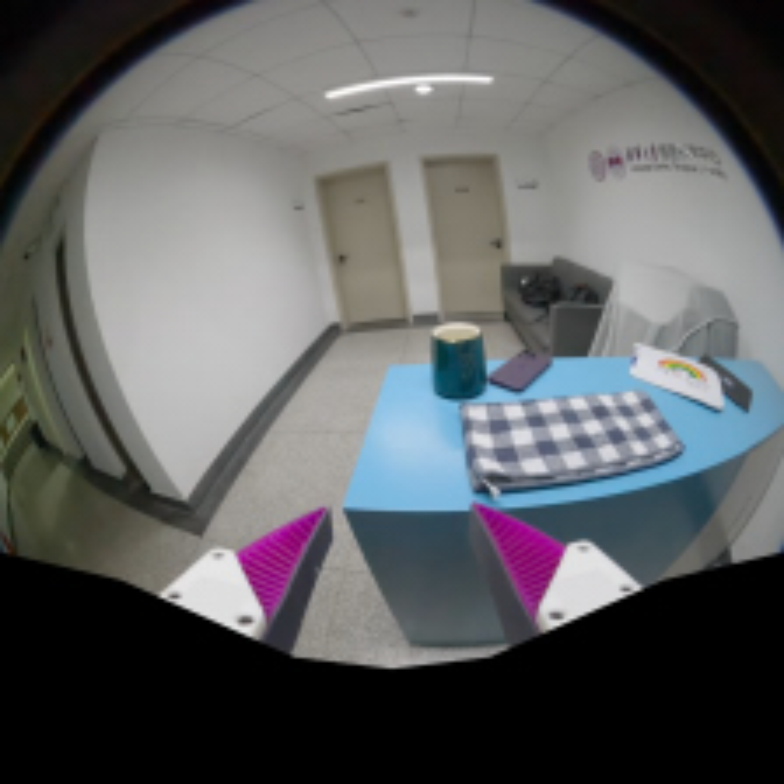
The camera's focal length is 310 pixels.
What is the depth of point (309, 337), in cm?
344.5
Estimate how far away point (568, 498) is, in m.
0.324
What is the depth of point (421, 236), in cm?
335.2
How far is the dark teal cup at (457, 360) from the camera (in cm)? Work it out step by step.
Physical size ≈ 9.6 cm
Edge pixels: (432, 360), (484, 360)
Apparent size = 484 − 432 = 52 px
Depth = focal length × physical size / apparent size = 310 × 9.6 / 52 = 57.2 cm
